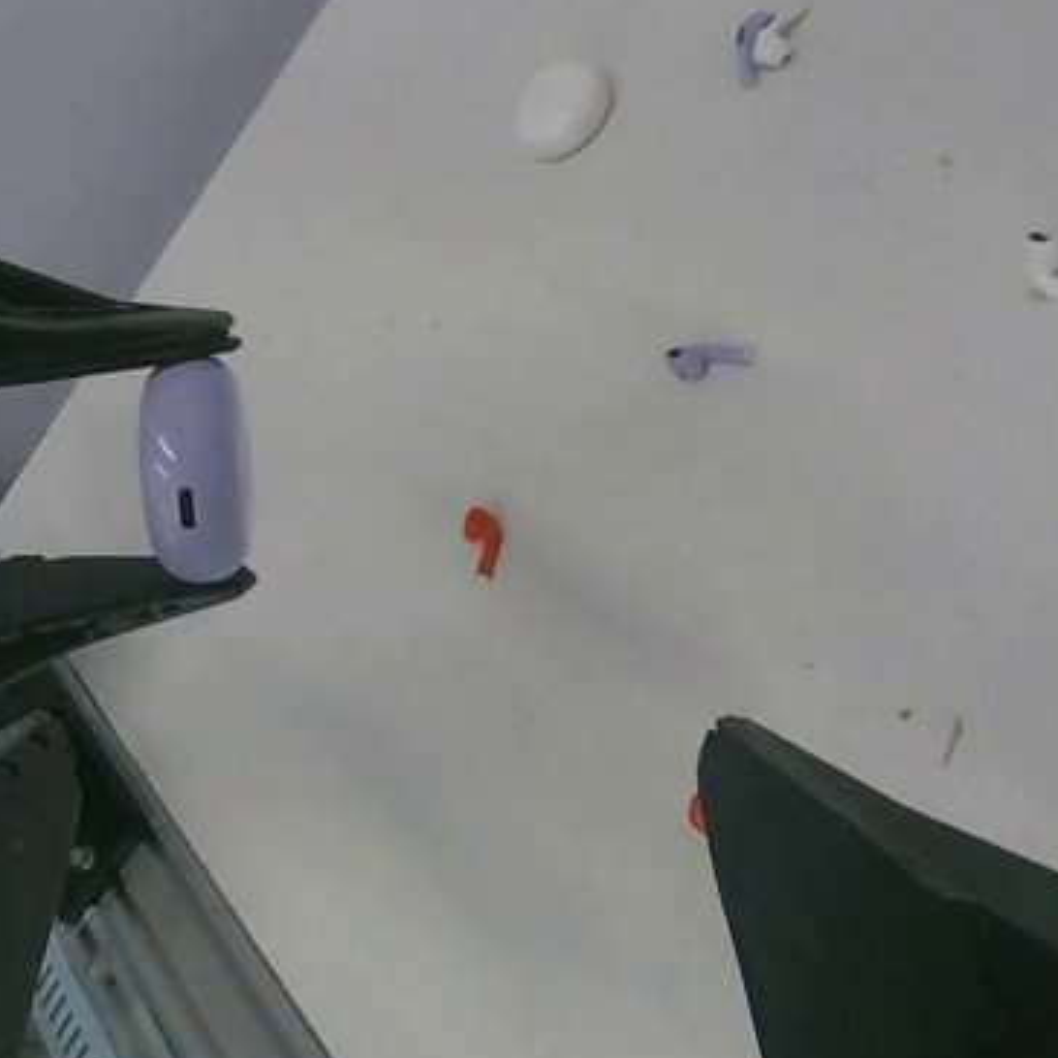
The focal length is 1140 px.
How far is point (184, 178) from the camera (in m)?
0.838
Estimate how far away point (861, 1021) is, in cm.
9.7
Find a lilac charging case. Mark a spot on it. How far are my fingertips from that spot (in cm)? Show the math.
Where the fingertips would meet: pixel (388, 732), depth ≈ 14.9 cm
Lilac charging case: pixel (193, 428), depth ≈ 22.5 cm
Forward = object depth - fingertip depth = 22.5 - 14.9 = 7.6 cm
Right of the fingertips ≈ -4.0 cm
Down from the fingertips ≈ -5.1 cm
Total distance = √(forward² + right² + down²) = √(7.6² + (-4.0)² + (-5.1)²) = 10.0 cm
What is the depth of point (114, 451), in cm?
71.4
